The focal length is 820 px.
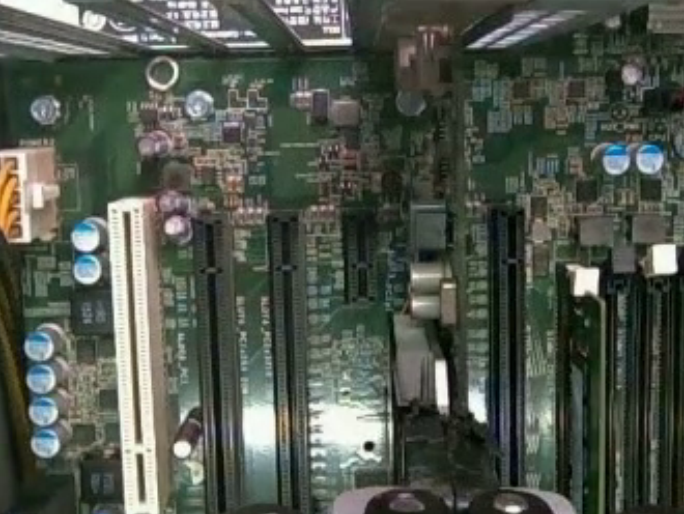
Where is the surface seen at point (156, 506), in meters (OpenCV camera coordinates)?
(-0.050, 0.068, 0.233)

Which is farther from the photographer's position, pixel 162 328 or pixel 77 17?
pixel 162 328

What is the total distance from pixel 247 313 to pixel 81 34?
9.5 centimetres

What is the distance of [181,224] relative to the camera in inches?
8.72

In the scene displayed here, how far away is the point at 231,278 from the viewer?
9.16 inches

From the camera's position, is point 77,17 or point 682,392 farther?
point 682,392

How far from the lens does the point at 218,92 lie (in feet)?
0.741

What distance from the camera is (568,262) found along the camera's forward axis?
0.755 ft

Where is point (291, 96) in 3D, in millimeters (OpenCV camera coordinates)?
(-14, -45, 225)

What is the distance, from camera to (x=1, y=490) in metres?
0.237

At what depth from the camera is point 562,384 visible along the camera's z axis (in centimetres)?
23.4

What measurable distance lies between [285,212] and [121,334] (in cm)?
5.4

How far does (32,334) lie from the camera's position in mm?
231

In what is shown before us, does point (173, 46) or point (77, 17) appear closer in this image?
point (77, 17)

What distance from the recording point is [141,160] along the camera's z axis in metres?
0.229

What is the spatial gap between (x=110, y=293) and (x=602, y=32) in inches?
6.06

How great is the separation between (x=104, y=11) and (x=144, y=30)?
50 mm

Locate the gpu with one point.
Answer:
(423, 303)
